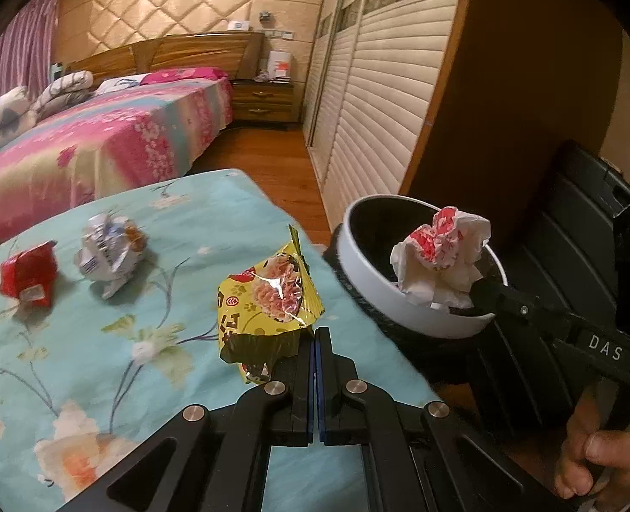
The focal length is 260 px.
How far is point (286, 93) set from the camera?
6.108 feet

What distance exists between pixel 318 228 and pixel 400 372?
967 millimetres

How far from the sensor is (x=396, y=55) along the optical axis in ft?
1.728

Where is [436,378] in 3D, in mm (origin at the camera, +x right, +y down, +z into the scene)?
(109, 108, 204)

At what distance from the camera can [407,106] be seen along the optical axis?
0.512 metres

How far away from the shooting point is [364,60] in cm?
76.3

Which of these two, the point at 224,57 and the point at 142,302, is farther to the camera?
the point at 224,57

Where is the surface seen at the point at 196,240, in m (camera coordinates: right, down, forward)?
(-0.119, -0.017, 0.252)

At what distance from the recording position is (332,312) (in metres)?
0.218

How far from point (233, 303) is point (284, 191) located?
1.250 meters

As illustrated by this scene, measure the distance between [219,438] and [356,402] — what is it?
1.65 inches

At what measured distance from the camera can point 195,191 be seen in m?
0.316

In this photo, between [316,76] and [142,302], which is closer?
[142,302]

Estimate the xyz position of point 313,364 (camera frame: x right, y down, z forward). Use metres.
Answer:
(0.000, 0.040, 0.094)

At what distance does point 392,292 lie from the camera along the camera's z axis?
19.0 cm

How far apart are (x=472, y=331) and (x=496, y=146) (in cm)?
39.8

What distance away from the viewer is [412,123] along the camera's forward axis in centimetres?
49.6

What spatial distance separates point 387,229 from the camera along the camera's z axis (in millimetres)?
334

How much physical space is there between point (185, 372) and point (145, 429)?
5.3 centimetres

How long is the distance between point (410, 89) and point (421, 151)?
8.60 inches

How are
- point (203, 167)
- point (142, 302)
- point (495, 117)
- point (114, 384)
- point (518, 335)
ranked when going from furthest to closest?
point (203, 167), point (518, 335), point (495, 117), point (142, 302), point (114, 384)

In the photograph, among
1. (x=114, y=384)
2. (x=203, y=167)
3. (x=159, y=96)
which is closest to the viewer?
(x=114, y=384)
